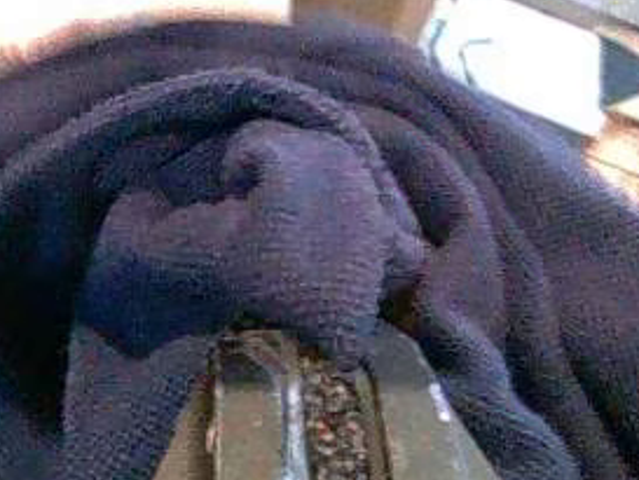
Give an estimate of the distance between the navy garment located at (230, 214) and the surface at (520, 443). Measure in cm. That's roughly 3.9 cm.
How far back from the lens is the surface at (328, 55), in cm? I'd estimate 14.0 cm.
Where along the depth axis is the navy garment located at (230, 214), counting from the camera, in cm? Its depth is about 10.5 cm.
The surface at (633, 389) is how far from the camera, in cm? Roughly 11.2 cm from the viewpoint.
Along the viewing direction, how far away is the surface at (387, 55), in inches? It's 5.5 in away.
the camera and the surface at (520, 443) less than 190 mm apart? Yep.
